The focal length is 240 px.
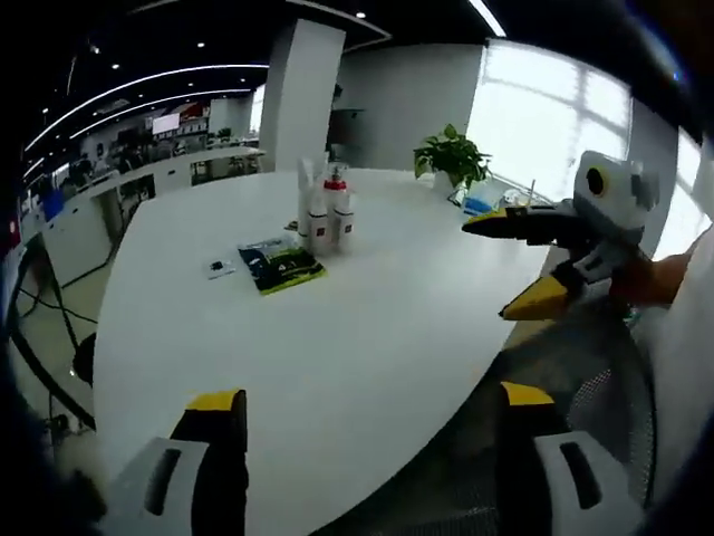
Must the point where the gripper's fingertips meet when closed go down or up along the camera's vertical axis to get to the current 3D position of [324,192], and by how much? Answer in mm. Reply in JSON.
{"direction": "up", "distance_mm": 204}

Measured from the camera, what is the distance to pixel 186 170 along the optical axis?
149.9cm

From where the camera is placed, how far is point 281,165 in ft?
7.818

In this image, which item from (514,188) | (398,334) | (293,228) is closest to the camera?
(398,334)

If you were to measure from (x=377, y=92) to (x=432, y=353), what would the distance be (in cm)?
341.3

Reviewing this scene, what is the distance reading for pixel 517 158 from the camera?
175.6cm

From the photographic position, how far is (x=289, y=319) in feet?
0.925

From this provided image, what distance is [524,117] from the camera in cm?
149.9

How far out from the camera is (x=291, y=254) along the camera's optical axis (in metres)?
0.400

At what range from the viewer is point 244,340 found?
0.242 m

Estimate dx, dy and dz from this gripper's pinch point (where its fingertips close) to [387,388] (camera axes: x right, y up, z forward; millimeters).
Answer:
(24, -59, 103)

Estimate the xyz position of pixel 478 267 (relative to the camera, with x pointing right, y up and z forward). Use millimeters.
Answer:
(251, 34, 493)

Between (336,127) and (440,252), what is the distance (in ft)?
11.562

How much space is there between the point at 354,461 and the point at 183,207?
79.4 centimetres

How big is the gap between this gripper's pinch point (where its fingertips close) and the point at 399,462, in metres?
0.119

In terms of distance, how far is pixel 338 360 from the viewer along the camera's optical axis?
248mm

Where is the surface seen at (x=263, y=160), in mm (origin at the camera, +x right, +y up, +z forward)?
(-1302, 1533, 2473)

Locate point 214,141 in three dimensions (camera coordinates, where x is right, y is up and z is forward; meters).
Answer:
(-3.007, 2.777, 3.294)

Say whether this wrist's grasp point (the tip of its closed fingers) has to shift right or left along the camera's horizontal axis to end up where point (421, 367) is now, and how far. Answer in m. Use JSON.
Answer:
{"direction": "right", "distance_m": 0.065}

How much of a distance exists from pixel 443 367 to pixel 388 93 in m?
3.301

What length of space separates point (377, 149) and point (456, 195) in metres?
2.243

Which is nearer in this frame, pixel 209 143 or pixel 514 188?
pixel 514 188

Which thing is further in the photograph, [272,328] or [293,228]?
[293,228]

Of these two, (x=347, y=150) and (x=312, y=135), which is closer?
(x=312, y=135)

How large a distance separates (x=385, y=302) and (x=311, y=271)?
0.125m

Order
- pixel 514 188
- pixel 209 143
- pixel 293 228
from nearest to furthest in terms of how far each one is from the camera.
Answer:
pixel 293 228, pixel 514 188, pixel 209 143

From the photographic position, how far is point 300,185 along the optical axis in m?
0.364
